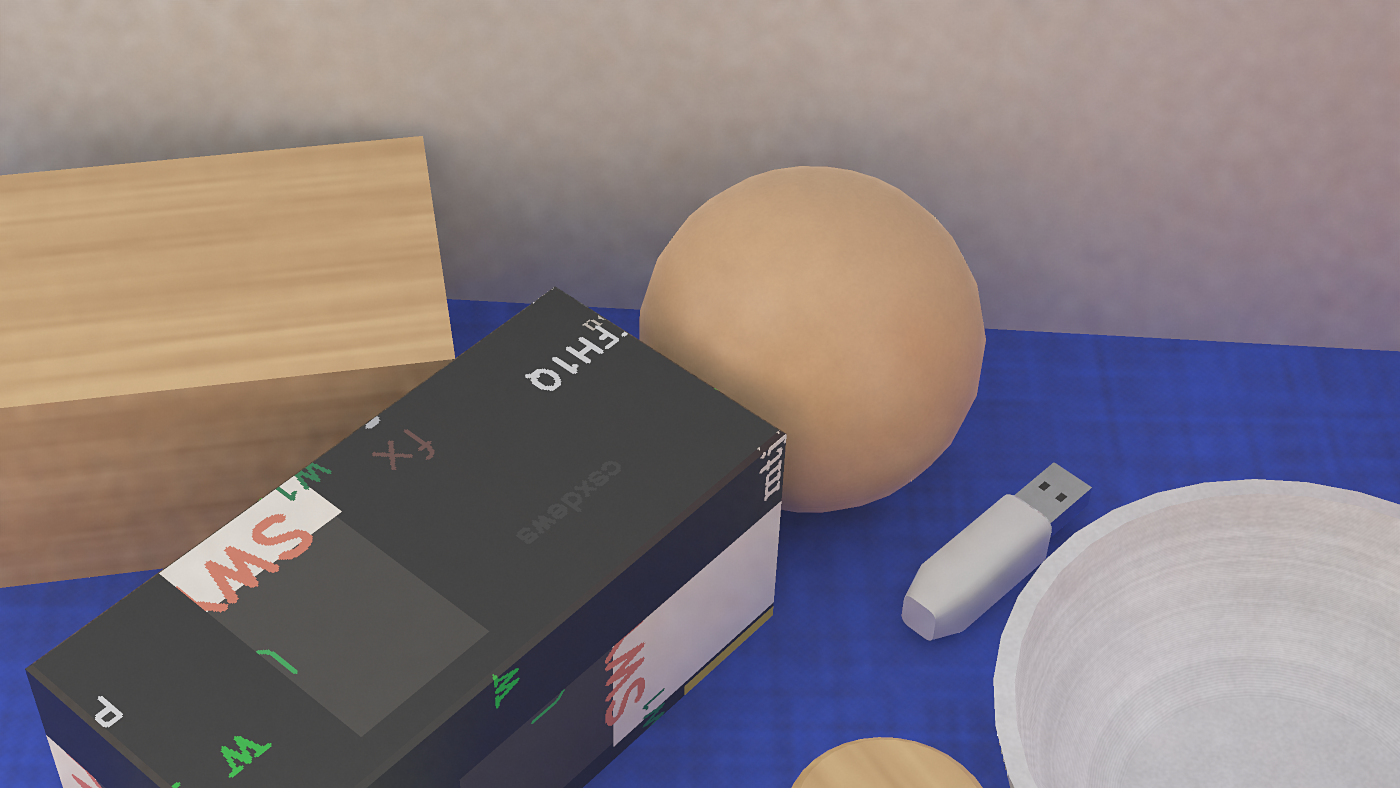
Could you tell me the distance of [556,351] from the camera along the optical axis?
33.3 centimetres

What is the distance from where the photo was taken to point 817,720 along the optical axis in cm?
34.0

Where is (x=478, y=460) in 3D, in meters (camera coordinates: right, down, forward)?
(-0.032, 0.010, 0.317)

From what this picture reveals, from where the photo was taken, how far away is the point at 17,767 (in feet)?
1.08

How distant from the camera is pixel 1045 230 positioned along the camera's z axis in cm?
38.5

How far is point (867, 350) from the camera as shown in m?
0.33

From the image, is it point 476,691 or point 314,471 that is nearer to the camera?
point 476,691

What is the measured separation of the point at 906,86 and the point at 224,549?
138mm

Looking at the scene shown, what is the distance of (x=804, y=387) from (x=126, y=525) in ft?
0.36

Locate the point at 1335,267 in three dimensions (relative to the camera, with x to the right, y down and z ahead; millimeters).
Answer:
(113, -22, 388)

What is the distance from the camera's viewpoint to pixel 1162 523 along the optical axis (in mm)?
334

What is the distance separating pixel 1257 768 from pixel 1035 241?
104 mm

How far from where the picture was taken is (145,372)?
333 mm

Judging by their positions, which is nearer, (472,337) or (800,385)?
(800,385)

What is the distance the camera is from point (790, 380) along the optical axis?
33.2 centimetres

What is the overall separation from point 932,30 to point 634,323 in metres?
0.08

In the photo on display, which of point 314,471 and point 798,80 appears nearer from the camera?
point 314,471
